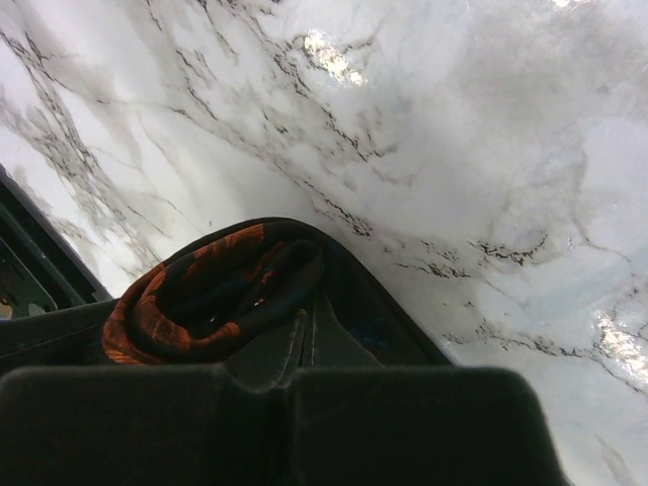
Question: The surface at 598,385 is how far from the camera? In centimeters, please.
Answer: Around 12.2 centimeters.

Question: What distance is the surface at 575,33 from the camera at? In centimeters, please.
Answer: Around 9.4 centimeters.

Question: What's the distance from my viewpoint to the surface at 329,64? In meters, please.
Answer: Around 0.126 meters.

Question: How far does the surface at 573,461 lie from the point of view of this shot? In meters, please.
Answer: Around 0.137 meters.

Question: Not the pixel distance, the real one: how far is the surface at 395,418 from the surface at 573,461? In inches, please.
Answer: Around 5.7 inches.

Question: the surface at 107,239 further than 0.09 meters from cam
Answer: Yes.

